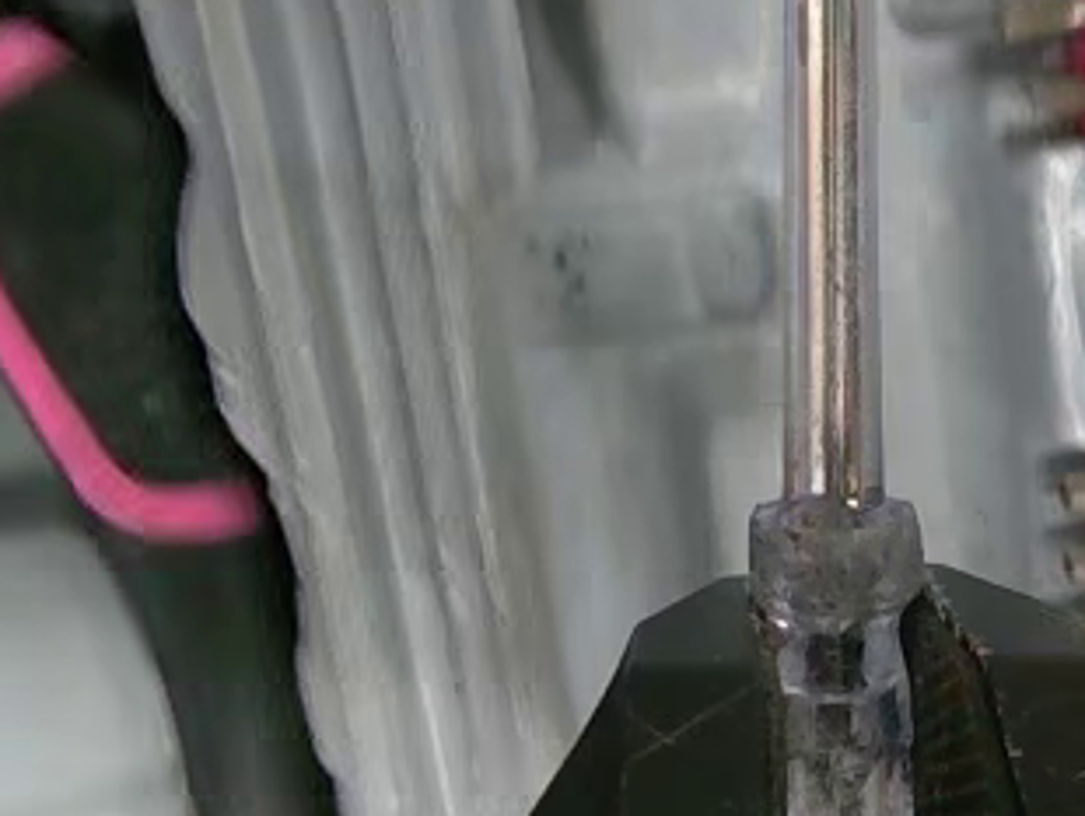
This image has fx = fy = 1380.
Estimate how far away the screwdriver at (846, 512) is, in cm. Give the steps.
Real size ≈ 1.0 cm
Opposite edges: (756, 514), (910, 512)
Apparent size = √((910 - 756)² + (514 - 512)²) = 154 px
Distance from the camera = focal length · real size / apparent size = 1380 · 1.0 / 154 = 9.0 cm
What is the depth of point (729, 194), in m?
0.131
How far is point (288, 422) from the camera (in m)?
0.121
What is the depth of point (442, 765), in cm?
13.1
